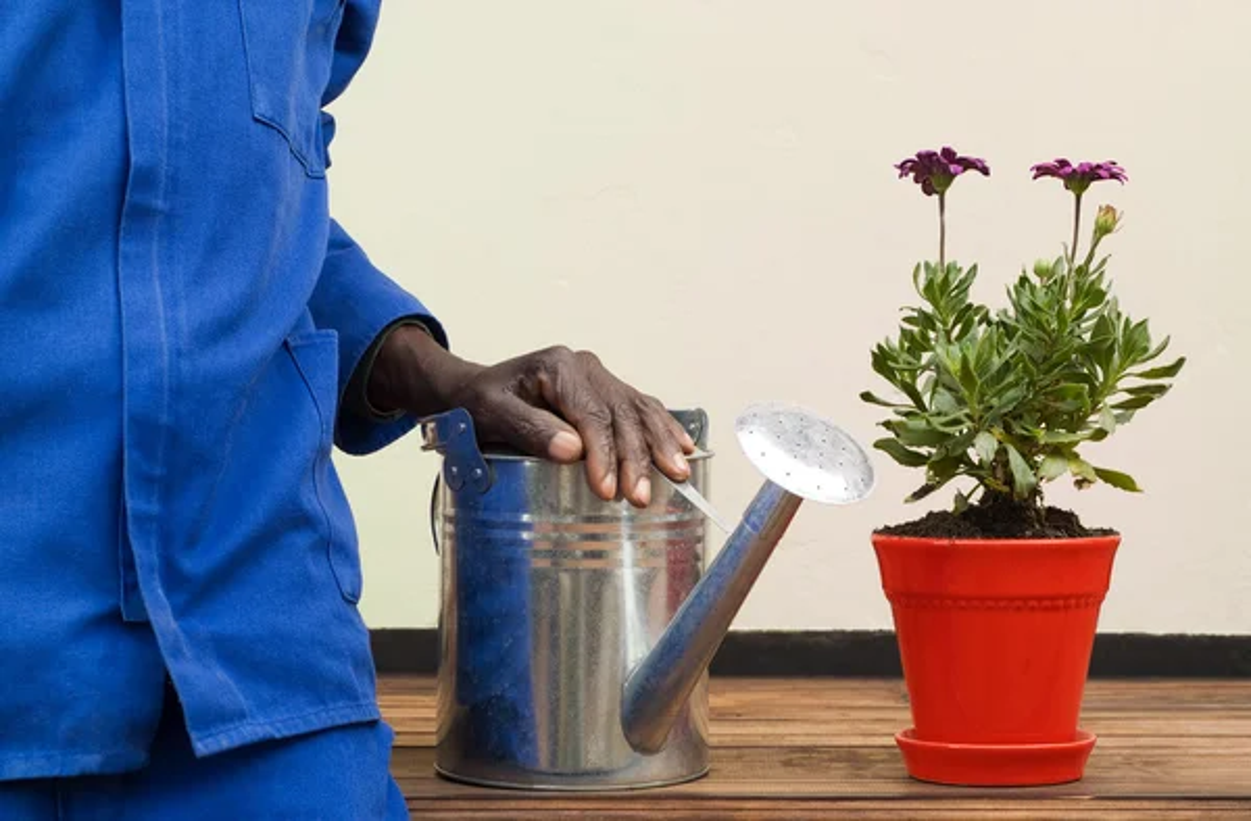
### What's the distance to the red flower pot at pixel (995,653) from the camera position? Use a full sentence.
Along the camera's viewing axis, the red flower pot at pixel (995,653) is 1.91m out.

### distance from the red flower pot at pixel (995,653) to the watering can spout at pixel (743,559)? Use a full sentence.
A straight line from the red flower pot at pixel (995,653) to the watering can spout at pixel (743,559) would be 0.24m long.

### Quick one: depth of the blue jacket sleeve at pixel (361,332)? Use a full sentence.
The blue jacket sleeve at pixel (361,332) sits 1.89m from the camera.

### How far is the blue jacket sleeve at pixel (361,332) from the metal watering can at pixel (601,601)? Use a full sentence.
The blue jacket sleeve at pixel (361,332) and the metal watering can at pixel (601,601) are 0.25m apart.

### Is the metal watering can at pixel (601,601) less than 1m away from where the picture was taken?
no

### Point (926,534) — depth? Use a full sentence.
The distance between the lens and point (926,534) is 1.94m.

